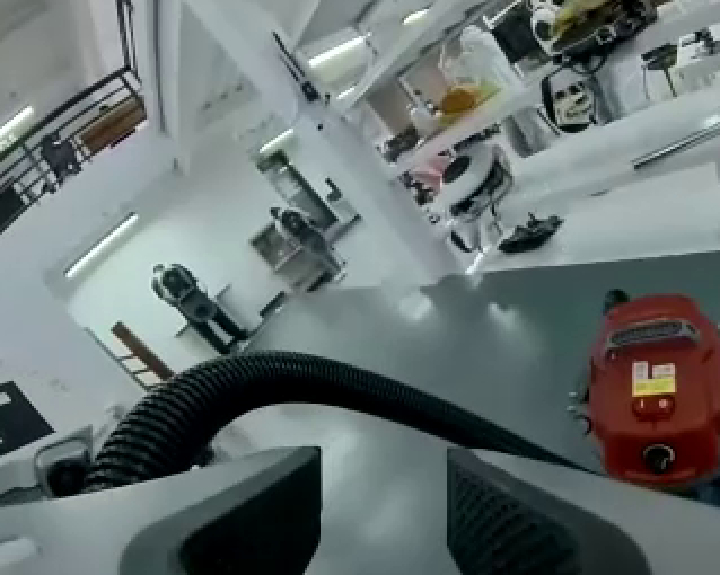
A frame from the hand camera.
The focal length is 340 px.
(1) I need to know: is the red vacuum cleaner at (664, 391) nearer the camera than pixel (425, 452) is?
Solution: yes
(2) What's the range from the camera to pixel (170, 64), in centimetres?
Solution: 224.5
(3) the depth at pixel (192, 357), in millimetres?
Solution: 4286
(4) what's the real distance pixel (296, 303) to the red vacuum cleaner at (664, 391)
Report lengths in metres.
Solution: 4.104
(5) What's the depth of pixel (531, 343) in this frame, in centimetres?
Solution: 116.3
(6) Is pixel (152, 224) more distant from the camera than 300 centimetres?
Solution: yes
